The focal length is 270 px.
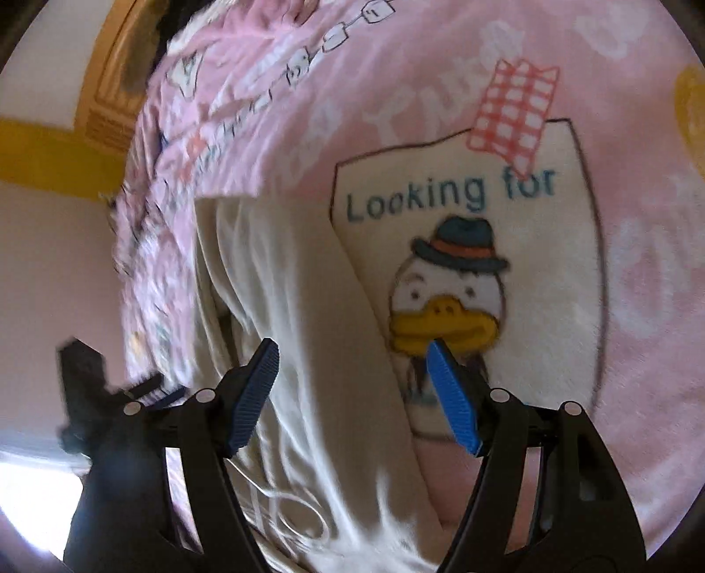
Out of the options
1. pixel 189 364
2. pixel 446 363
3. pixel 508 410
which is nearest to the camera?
pixel 508 410

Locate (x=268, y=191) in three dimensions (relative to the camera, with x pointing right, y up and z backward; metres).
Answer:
(-0.087, 0.084, -0.260)

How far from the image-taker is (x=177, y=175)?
49.8 cm

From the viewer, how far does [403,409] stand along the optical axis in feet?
0.49

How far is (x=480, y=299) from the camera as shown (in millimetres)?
137

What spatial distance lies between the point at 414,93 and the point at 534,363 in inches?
7.98

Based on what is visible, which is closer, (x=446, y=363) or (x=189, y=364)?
(x=446, y=363)

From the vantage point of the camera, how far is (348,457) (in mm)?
139

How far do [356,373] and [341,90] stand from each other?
24.4cm

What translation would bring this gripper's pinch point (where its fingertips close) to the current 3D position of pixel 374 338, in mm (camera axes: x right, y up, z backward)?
(12, -3, -30)

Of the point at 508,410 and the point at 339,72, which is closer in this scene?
the point at 508,410

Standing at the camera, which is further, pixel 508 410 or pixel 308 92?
pixel 308 92

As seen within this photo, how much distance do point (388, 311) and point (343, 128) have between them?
15.8 centimetres

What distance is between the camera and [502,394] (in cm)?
7.3

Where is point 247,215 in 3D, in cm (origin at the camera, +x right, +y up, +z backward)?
(-8.0, 4.4, -19.2)

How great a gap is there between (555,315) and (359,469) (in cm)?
14.6

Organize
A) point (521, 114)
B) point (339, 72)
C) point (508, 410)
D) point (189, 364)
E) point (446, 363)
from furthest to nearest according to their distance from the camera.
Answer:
point (189, 364) > point (339, 72) > point (521, 114) > point (446, 363) > point (508, 410)

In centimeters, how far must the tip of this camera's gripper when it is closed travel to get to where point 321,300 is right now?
3.6

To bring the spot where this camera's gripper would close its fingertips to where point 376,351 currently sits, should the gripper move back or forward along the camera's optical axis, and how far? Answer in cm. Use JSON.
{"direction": "forward", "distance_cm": 2.7}

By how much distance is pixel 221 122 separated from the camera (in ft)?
1.25

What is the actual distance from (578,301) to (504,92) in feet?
0.47

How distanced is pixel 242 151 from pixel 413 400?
1.123ft

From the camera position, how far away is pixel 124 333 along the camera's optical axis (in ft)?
2.64

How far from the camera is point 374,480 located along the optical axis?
0.436 feet

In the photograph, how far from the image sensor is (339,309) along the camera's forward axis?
15.5 centimetres

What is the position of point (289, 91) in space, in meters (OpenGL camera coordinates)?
(-0.078, 0.223, -0.270)

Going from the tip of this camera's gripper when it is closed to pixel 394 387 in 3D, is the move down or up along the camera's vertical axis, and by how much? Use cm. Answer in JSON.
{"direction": "down", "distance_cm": 3.3}
